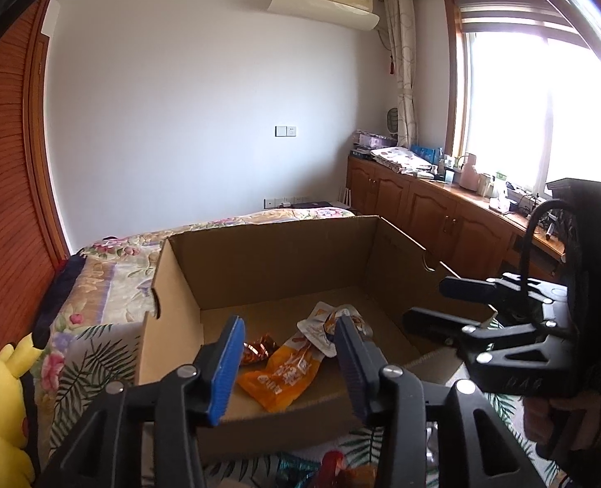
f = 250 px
> In this picture, how far from the camera is the spot at (178,129) in cm? Use a full sentence.
Seen from the camera, the spot at (178,129) lies at a depth of 150.9 centimeters.
> What's the range from the camera to the spot at (101,105) in cm? Use a full sentence.
Along the camera's viewing axis, the spot at (101,105) is 115.9 centimeters out.
> Which would the camera see as farther away: the spot at (369,73) or the spot at (247,363)? Use a full sentence.
Ranking the spot at (369,73) and the spot at (247,363) by depth, the farther comes out as the spot at (369,73).
